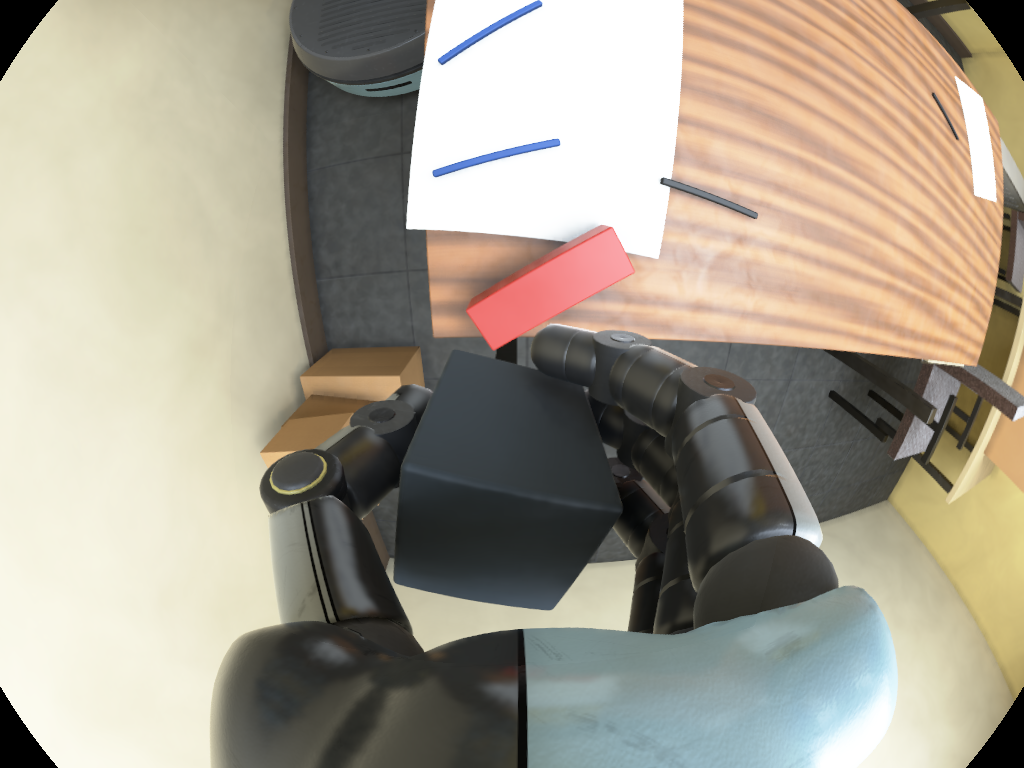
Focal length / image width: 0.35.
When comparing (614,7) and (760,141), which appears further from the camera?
(760,141)

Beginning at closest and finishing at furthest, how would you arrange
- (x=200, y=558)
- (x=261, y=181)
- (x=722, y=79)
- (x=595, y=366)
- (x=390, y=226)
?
1. (x=595, y=366)
2. (x=722, y=79)
3. (x=200, y=558)
4. (x=261, y=181)
5. (x=390, y=226)

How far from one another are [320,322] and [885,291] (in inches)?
61.42

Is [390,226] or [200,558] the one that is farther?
[390,226]

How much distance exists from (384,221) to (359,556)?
3.910 ft

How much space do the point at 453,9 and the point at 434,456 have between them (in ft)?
1.424

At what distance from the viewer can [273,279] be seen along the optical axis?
899mm

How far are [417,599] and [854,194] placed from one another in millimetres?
2115

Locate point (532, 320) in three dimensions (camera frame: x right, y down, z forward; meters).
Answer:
(0.020, -0.061, 0.339)

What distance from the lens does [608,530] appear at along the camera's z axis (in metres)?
0.093

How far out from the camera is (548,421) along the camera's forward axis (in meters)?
0.120

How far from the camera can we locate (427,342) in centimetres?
123.5

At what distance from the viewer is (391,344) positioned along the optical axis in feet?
4.065

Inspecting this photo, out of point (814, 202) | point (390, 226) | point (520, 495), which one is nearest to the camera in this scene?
point (520, 495)

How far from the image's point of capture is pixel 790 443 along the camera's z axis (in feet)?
4.693

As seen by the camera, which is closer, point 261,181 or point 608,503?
point 608,503

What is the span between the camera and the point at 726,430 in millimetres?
66

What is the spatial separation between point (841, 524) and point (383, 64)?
136.90 inches

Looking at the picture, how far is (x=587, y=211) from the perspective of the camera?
12.96 inches

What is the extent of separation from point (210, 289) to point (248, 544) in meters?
0.686

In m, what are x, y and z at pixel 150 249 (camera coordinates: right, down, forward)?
(-0.739, -0.275, 0.425)

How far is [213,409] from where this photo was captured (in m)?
0.667

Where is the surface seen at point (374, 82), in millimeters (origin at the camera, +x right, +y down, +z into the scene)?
(-372, -815, 676)
